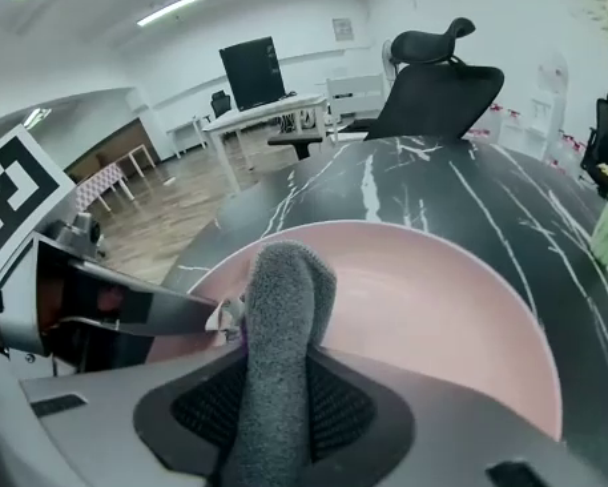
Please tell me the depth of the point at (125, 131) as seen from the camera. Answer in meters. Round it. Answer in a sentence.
The camera is separated from the point at (125, 131) by 3.5 metres.
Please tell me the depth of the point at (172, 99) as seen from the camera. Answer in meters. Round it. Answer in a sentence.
The camera is separated from the point at (172, 99) by 3.6 metres.
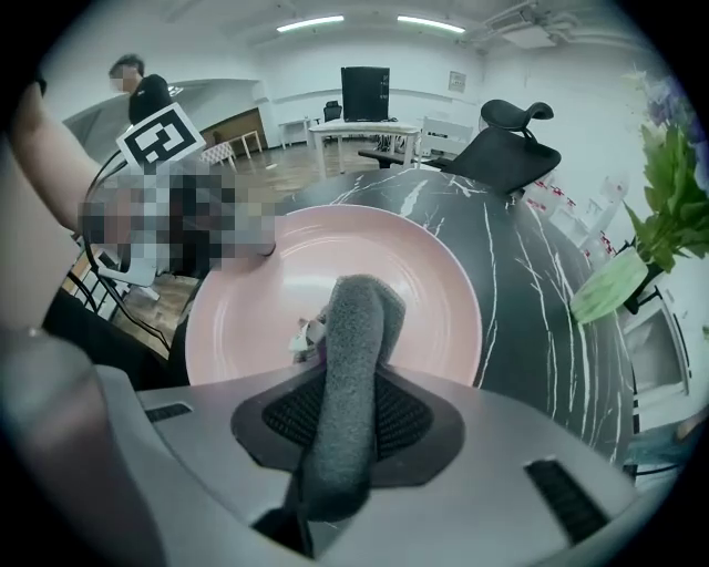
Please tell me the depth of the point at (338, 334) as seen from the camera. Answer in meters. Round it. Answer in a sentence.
The camera is separated from the point at (338, 334) by 0.1 metres.
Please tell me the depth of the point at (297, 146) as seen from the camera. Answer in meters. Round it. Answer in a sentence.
The camera is separated from the point at (297, 146) by 3.9 metres.
